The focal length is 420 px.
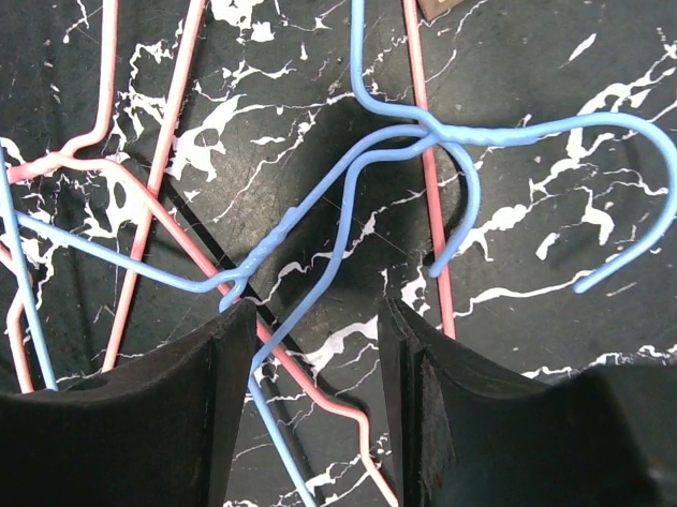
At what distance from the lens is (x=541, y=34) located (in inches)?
5.49

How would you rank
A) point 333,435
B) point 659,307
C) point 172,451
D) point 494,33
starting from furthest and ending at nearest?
point 333,435, point 659,307, point 494,33, point 172,451

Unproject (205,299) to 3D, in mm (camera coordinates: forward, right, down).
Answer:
(176, -56, 19)

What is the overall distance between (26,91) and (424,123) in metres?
0.14

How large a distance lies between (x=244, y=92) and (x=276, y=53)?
0.058ft

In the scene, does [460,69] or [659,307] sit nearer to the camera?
[460,69]

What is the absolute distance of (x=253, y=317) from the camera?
0.502 feet

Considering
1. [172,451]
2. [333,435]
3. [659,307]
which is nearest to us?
[172,451]

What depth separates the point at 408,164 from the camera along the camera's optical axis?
0.15 metres

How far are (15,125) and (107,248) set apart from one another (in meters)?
0.06

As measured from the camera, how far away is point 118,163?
5.89 inches

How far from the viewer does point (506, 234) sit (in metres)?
0.16

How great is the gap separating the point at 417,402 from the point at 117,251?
0.449ft

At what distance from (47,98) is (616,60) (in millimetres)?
201

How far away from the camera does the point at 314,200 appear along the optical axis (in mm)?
155

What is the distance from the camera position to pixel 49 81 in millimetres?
153

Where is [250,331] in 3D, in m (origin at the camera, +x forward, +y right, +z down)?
(0.148, -0.031, 0.028)

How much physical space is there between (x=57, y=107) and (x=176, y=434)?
140 mm

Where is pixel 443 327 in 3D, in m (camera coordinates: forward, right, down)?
(0.172, 0.043, 0.030)

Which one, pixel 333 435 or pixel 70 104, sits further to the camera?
pixel 333 435

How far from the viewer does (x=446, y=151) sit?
0.15 metres

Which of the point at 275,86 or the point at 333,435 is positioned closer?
the point at 275,86

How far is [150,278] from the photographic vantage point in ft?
0.57
